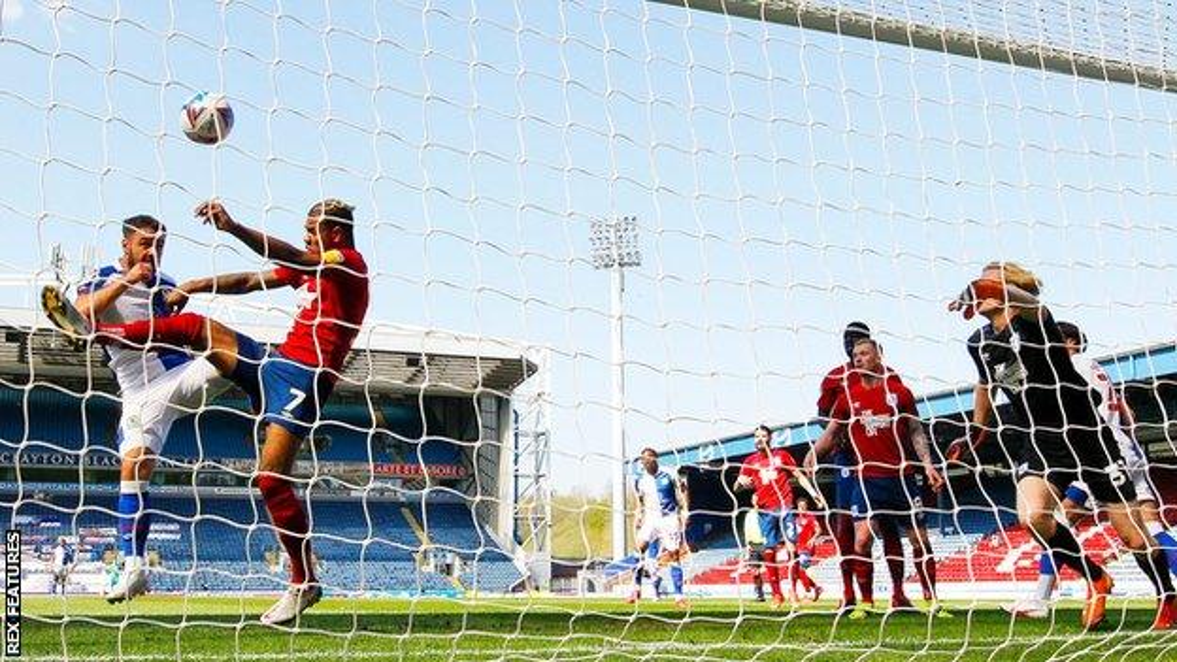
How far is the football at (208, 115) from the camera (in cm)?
455.9
